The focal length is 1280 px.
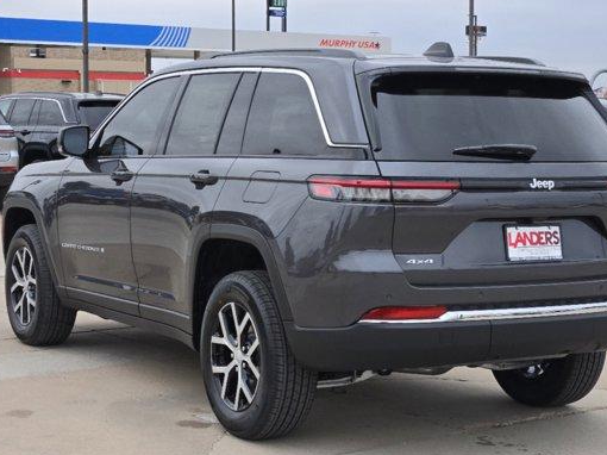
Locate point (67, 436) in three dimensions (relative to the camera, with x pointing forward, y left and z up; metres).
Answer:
(5.91, 1.09, -0.96)

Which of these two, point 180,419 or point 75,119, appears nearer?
point 180,419

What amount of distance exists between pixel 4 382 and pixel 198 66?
2039mm

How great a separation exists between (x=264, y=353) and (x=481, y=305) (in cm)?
97

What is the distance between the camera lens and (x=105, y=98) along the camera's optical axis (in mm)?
19935

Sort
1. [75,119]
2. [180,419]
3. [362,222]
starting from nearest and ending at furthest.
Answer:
1. [362,222]
2. [180,419]
3. [75,119]

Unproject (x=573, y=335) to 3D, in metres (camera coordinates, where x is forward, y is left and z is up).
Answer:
(5.58, -1.18, -0.47)

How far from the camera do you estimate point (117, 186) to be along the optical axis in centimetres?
705

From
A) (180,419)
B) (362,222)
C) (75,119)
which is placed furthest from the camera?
(75,119)

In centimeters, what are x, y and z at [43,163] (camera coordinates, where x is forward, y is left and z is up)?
(809, 164, 40)

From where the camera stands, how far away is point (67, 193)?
7597 millimetres

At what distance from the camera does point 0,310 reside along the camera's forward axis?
31.3 ft

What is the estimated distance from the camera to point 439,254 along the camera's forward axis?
5334 mm

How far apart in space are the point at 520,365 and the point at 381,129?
1372mm

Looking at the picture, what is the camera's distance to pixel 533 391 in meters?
6.64

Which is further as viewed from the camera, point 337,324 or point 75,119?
point 75,119

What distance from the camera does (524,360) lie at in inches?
227

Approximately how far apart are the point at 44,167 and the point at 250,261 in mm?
2467

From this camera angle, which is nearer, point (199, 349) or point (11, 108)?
point (199, 349)

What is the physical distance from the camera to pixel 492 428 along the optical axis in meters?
6.19

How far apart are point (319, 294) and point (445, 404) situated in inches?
65.8

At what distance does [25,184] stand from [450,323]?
3.78 metres

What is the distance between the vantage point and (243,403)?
5.87 m
